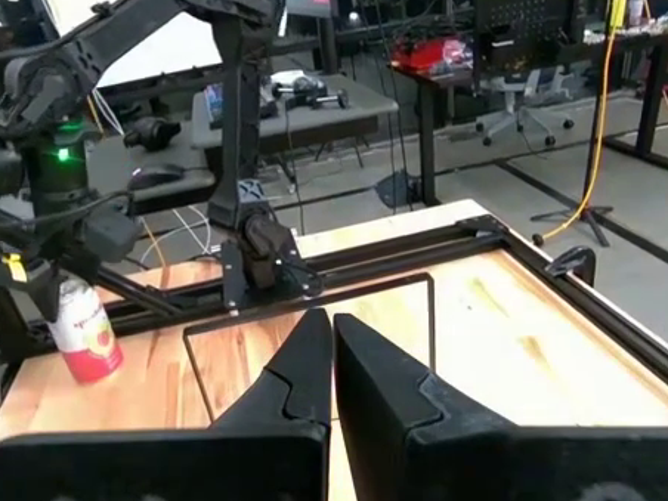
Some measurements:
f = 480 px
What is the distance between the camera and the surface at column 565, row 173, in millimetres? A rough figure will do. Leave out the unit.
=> 3040
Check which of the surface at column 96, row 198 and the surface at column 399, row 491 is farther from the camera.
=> surface at column 96, row 198
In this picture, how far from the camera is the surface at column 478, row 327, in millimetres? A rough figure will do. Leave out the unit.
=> 605
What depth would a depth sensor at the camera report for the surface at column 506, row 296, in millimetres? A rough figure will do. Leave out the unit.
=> 650
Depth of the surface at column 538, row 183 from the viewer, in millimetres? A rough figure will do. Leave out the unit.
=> 2965
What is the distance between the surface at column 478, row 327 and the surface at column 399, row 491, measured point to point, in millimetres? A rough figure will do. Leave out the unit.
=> 571
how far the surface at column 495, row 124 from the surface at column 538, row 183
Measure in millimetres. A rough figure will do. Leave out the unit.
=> 743
